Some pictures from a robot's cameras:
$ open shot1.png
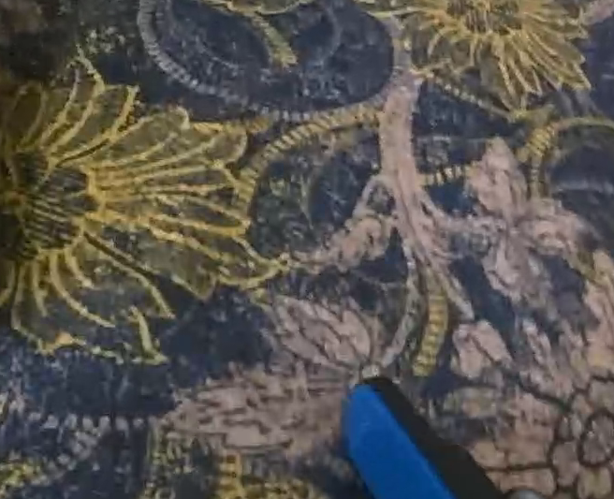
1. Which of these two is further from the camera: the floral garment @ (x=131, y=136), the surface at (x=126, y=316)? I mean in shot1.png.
floral garment @ (x=131, y=136)
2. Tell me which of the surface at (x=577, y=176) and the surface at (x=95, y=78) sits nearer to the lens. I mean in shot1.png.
surface at (x=95, y=78)
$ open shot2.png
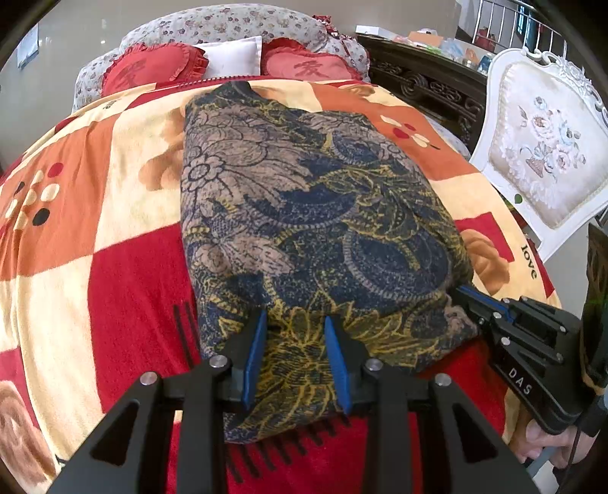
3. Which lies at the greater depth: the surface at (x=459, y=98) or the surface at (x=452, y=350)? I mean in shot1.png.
surface at (x=459, y=98)
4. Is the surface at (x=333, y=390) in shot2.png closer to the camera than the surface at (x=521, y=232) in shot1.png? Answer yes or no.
Yes.
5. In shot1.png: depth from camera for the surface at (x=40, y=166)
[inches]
4.7
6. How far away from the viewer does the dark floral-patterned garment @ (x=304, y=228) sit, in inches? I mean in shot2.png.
5.1
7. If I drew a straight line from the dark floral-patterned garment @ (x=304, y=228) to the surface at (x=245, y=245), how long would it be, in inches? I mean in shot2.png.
1.3
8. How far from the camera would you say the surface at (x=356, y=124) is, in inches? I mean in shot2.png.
8.6
